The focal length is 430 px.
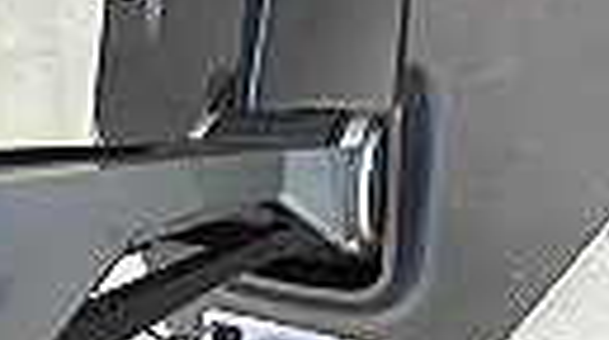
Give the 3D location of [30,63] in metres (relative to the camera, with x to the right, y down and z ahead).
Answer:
(-0.647, -0.253, 1.057)

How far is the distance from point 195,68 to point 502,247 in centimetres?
38.5

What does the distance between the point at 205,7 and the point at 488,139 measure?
1.167 feet

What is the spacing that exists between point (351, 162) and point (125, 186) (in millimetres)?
198

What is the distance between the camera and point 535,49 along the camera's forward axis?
354 mm

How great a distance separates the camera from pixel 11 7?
41.87 inches

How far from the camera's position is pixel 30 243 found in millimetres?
130

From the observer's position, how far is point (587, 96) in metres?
0.337

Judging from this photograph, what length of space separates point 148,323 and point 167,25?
0.439 meters

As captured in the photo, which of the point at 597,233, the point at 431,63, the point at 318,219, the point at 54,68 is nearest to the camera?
the point at 318,219

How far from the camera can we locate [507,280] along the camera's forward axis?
0.349m

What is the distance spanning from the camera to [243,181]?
0.217 meters

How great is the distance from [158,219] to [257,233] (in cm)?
10.8

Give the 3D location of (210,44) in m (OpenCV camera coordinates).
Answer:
(-0.109, -0.147, 0.506)

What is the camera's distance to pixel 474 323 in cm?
35.8

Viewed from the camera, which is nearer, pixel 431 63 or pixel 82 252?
pixel 82 252

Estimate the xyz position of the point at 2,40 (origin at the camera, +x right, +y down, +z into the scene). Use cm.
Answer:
(-73.5, -31.9, 109.1)

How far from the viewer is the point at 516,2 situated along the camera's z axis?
361 mm

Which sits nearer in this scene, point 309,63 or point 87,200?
point 87,200

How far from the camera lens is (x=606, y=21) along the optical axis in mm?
333

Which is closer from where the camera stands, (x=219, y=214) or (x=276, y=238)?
(x=219, y=214)

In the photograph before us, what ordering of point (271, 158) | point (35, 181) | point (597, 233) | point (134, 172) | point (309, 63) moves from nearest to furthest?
point (35, 181)
point (134, 172)
point (271, 158)
point (597, 233)
point (309, 63)

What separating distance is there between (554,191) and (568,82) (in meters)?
0.093
